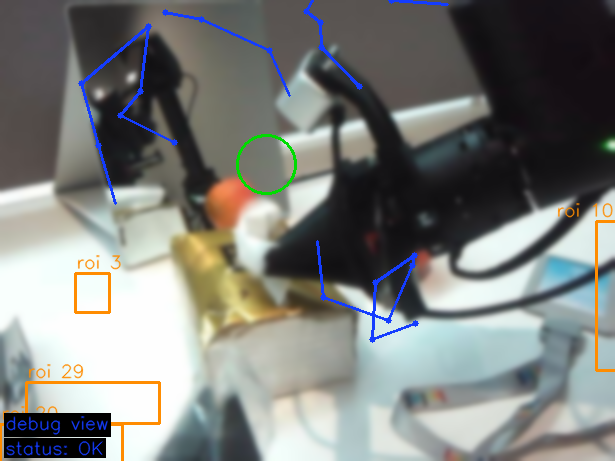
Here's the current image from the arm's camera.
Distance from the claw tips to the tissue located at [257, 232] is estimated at 210 millimeters.
